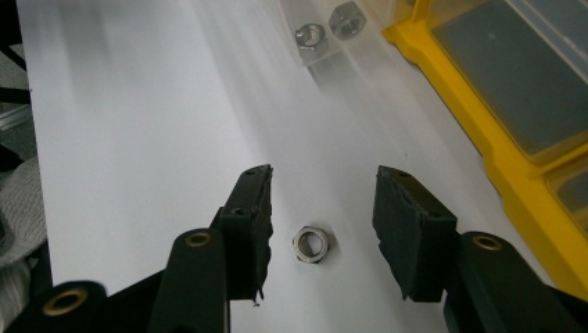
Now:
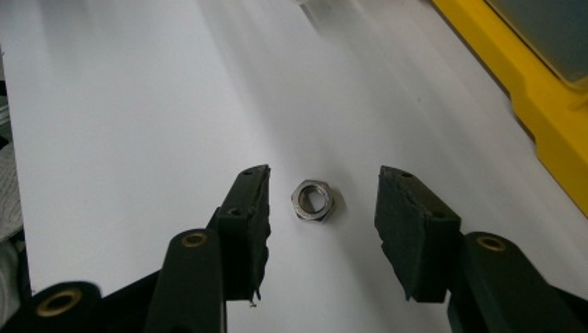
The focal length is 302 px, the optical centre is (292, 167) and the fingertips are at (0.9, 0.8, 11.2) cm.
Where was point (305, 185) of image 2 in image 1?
[305, 231]
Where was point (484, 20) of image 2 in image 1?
[462, 92]
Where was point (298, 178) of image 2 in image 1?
[299, 224]
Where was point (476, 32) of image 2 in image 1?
[455, 101]
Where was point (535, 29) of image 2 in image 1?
[502, 109]
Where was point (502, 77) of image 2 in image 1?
[477, 142]
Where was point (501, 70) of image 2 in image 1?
[475, 136]
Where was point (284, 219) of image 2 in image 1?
[286, 259]
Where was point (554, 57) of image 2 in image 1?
[516, 133]
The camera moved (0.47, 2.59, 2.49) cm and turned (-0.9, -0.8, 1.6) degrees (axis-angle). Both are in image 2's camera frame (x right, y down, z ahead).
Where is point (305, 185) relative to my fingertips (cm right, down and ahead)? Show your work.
Same point in image 1: (305, 231)
Lens distortion: small
Without the rotation = (305, 231) rotated by (0.9, 0.8, -1.6) degrees = (311, 226)
Disparity in y = 226 - 185 = 41 px
Pixels from centre = 226 - 167 = 59 px
Depth = (focal length * move down - pixels from centre * move ahead) / disparity = (302 * 2.59 - 59 * 2.49) / 41 = (782.18 - 146.91) / 41 = 635.27 / 41 = 15.5 cm
Right of the camera = (x - centre x) * depth / focal length = (305 - 292) * 15.5 / 302 = 0.7 cm
Down from the camera = (y - centre y) * depth / focal length = (185 - 167) * 15.5 / 302 = 0.9 cm
From the fingertips = (right, down, depth) - fingertips = (0.7, 0.9, 15.5) - (0.9, 0.8, 11.2) = (-0.2, 0.1, 4.3) cm
Would closing now pinch that exact spot? no
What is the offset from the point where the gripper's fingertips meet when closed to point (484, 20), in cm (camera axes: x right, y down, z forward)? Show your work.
Same point in image 1: (462, 92)
Lens distortion: small
Without the rotation = (462, 92) rotated by (0.9, 0.8, -1.6) degrees = (466, 81)
Disparity in y = 81 - 20 = 61 px
Pixels from centre = 81 - 167 = -86 px
Depth = (focal length * move down - pixels from centre * move ahead) / disparity = (302 * 2.59 - (-86) * 2.49) / 61 = (782.18 - (-214.14)) / 61 = 996.32 / 61 = 16.3 cm
Right of the camera: about 10.5 cm
Down from the camera: about -8.0 cm
From the fingertips = (right, down, depth) - fingertips = (10.5, -8.0, 16.3) - (0.9, 0.8, 11.2) = (9.6, -8.8, 5.1) cm
Would closing now pinch that exact spot? no
